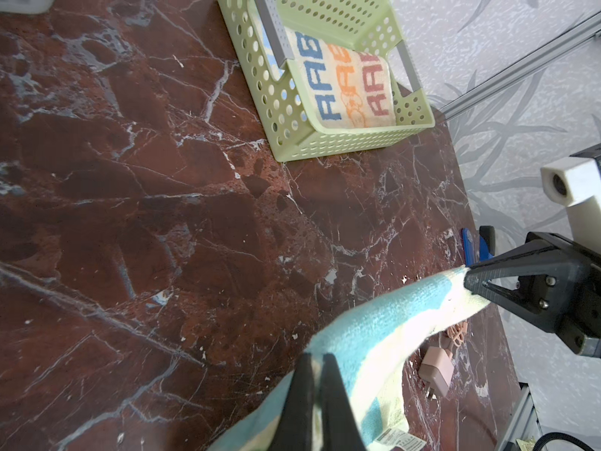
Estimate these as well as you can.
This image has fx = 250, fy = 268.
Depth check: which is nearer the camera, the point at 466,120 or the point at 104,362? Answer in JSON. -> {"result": "point at 104,362"}
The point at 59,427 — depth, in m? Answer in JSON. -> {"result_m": 0.153}
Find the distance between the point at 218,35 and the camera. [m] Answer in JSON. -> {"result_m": 0.285}
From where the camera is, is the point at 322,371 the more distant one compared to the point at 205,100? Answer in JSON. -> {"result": false}
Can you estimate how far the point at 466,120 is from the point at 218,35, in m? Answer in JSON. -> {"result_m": 0.723}
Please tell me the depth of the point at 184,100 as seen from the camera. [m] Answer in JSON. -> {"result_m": 0.244}
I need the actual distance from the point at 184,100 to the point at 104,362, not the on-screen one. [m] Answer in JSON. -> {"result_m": 0.204}
